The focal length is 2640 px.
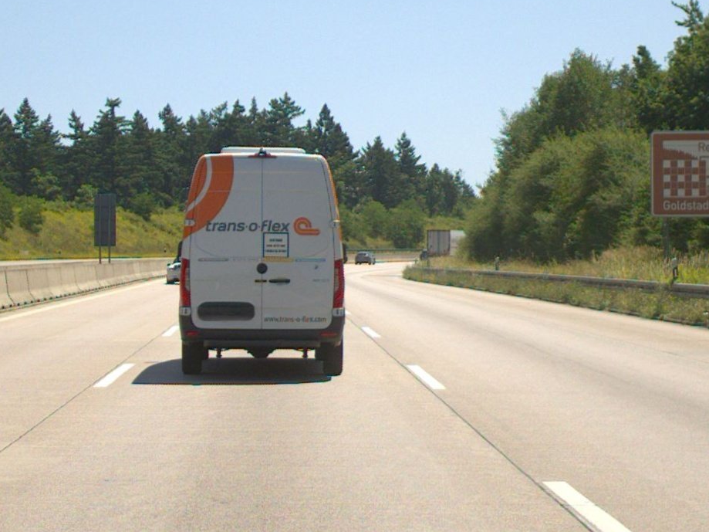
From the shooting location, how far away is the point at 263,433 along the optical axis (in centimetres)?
2088

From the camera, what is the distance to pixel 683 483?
16938 mm

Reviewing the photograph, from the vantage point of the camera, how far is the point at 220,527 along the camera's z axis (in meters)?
14.1

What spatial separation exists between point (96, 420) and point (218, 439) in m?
2.37

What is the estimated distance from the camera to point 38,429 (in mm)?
21511

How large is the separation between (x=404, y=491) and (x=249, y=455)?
2984 mm

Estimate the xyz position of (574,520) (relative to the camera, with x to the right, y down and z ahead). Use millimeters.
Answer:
(1204, 1383, 14486)

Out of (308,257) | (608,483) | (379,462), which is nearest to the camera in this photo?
(608,483)

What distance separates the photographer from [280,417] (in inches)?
906

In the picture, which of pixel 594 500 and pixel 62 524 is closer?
pixel 62 524

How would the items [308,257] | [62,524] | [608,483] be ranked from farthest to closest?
1. [308,257]
2. [608,483]
3. [62,524]

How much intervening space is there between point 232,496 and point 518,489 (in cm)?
183

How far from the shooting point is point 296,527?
45.9 ft

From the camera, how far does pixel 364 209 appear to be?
29493mm

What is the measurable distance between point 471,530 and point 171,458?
4.88 m

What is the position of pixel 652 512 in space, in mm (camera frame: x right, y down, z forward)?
(1682, 1382, 14987)

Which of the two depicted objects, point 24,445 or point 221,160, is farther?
point 221,160

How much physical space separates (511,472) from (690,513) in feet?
8.63

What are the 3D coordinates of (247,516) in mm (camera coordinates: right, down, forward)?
(-590, 1376, 14588)

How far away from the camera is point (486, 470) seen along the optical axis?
1780 cm

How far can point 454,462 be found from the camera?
59.9ft

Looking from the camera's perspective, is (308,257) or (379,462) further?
(308,257)

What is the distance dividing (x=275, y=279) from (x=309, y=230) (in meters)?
0.66
